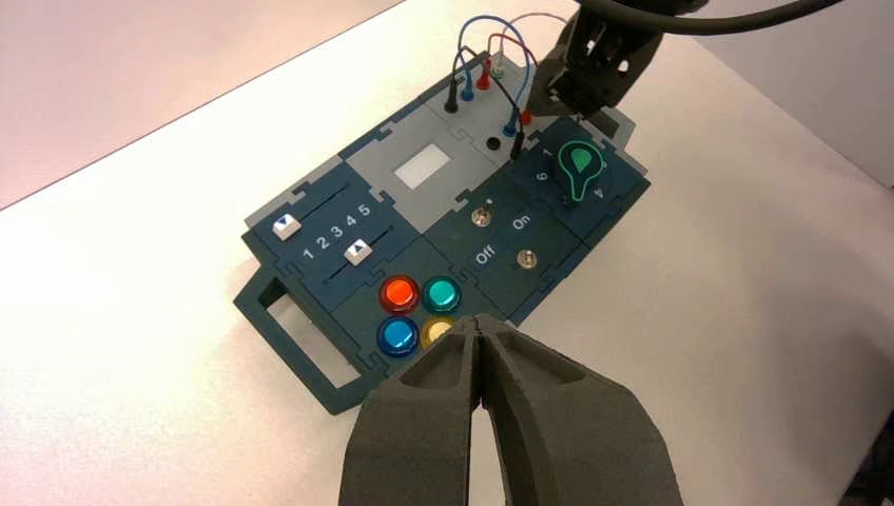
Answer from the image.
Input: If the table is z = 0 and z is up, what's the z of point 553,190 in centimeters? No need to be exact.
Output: 8 centimeters.
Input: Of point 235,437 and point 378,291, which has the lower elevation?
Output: Point 235,437.
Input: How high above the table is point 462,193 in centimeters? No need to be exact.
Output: 8 centimeters.
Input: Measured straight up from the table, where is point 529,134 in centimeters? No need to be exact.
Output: 8 centimeters.
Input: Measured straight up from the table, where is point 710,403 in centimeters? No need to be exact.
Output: 0 centimeters.
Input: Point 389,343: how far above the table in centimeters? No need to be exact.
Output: 9 centimeters.
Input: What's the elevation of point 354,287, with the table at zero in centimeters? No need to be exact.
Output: 9 centimeters.
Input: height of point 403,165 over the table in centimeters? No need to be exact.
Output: 8 centimeters.
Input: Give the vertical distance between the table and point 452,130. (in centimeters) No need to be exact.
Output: 8 centimeters.
